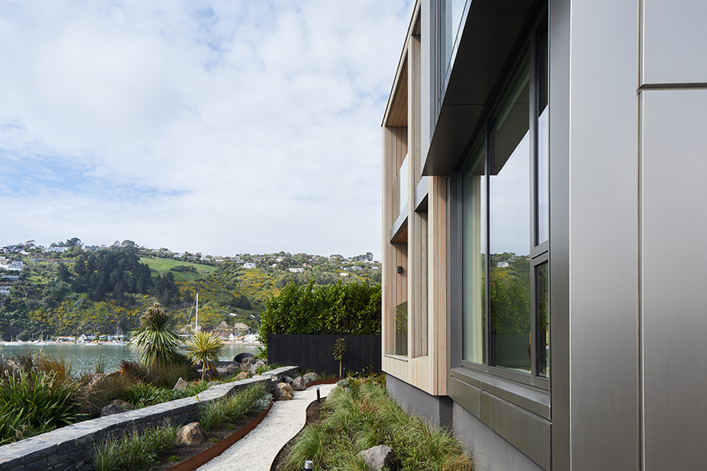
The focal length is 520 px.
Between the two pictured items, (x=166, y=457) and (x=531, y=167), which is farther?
(x=166, y=457)

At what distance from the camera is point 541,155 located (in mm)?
3670

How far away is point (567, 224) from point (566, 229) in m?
0.02

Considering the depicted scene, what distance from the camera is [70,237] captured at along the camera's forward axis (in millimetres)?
70312

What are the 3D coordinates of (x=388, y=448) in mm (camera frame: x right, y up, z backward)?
(372, -2268, -5516)

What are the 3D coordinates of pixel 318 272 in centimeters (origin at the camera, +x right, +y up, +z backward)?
(-365, -382, -5419)

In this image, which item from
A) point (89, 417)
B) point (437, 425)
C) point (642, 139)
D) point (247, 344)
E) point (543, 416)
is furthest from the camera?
point (247, 344)

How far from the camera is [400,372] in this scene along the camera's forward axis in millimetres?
10016

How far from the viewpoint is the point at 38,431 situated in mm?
6984

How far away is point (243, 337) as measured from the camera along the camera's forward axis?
32.9 metres

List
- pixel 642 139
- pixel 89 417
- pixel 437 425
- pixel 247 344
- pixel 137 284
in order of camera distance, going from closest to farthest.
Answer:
1. pixel 642 139
2. pixel 437 425
3. pixel 89 417
4. pixel 247 344
5. pixel 137 284

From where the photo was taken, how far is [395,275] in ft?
43.0

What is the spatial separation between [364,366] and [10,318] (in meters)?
26.4

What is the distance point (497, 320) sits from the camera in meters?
4.84

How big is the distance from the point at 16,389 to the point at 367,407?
17.6 feet

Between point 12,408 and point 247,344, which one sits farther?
point 247,344

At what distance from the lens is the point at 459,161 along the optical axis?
21.5 ft

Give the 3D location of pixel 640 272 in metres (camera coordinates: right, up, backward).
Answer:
(1.33, -0.17, -2.40)

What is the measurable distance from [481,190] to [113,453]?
5083 mm

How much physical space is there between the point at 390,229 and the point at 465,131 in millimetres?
7751

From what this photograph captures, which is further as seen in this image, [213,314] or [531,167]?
[213,314]

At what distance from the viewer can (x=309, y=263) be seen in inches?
2258

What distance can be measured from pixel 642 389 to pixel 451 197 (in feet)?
15.0
